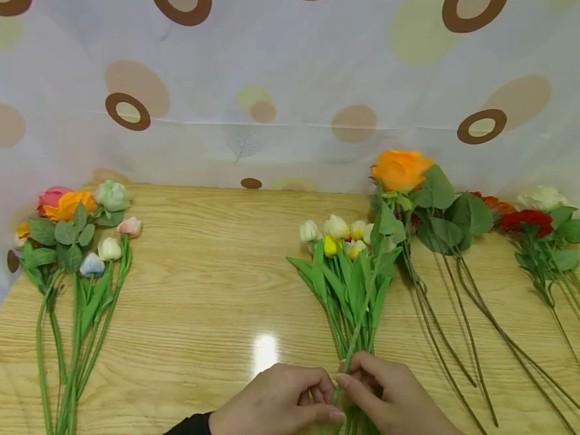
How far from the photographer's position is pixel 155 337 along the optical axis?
48.2 cm

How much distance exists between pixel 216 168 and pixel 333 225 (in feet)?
0.904

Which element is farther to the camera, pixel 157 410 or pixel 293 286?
pixel 293 286

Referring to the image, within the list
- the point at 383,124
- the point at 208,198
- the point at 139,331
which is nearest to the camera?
the point at 139,331

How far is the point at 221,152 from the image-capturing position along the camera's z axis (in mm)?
594

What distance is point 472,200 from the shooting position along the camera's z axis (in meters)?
0.589

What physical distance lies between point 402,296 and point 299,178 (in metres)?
0.309

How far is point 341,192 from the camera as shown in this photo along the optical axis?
2.220ft

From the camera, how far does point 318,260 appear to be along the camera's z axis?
0.517 meters

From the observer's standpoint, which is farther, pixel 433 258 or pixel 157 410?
pixel 433 258

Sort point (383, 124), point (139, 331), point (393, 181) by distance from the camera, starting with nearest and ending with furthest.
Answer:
point (393, 181) → point (139, 331) → point (383, 124)

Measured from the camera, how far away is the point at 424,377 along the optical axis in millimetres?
445

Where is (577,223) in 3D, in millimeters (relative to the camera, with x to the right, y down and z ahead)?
(495, 12, 560)

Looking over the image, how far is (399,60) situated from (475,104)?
15.4 centimetres

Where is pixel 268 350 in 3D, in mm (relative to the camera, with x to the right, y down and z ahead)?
(-32, 214, 467)

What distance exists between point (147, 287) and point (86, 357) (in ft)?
0.435

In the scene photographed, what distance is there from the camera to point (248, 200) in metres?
0.668

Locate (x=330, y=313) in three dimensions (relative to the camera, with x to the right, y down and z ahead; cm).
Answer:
(6.1, 16.2, 49.1)

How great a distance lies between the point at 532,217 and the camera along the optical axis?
56.1 centimetres

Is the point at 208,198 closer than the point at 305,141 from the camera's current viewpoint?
No

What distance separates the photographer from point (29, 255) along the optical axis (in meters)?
0.536

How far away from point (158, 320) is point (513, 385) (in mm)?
521

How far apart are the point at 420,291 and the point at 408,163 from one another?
24.4 centimetres
